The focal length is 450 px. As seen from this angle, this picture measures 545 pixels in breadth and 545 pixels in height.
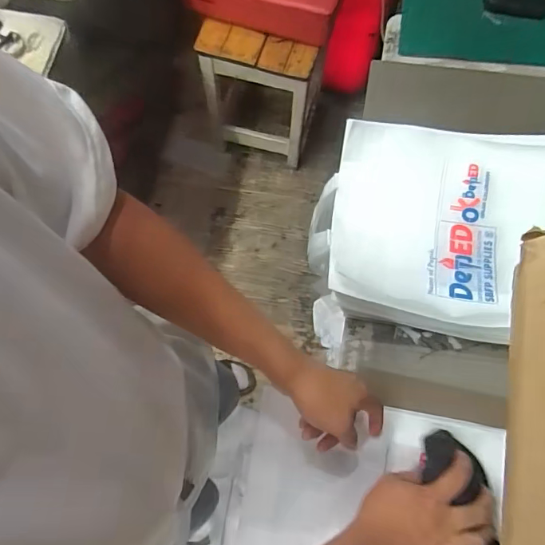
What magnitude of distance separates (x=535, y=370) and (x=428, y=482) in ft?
1.065

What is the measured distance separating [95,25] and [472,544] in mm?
2038

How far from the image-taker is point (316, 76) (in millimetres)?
1551

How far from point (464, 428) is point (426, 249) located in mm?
261

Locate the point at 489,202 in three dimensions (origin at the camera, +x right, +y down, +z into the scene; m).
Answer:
(0.321, -0.101, 0.680)

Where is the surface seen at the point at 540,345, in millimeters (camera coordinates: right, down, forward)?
(109, 31, 184)

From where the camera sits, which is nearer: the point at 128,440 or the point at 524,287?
the point at 524,287

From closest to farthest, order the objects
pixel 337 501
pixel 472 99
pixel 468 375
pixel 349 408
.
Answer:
pixel 349 408 → pixel 337 501 → pixel 468 375 → pixel 472 99

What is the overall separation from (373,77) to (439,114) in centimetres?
15.9

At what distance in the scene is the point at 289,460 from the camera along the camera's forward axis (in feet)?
1.680

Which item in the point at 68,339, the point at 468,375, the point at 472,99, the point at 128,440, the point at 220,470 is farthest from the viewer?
the point at 220,470

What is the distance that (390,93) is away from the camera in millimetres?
887

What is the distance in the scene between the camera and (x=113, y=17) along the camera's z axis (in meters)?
1.766

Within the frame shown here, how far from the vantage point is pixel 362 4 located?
1.305 meters

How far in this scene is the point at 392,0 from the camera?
104.0 cm

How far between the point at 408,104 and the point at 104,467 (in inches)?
33.58

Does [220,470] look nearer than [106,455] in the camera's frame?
No

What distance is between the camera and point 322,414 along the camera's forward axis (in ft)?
1.368

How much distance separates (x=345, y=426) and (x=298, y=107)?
108.0cm

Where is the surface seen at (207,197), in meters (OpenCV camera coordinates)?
(-0.228, -0.256, 1.582)

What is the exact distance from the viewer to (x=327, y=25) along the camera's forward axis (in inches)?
44.73

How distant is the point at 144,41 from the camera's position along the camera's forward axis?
1.811 metres

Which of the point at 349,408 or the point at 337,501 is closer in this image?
the point at 349,408
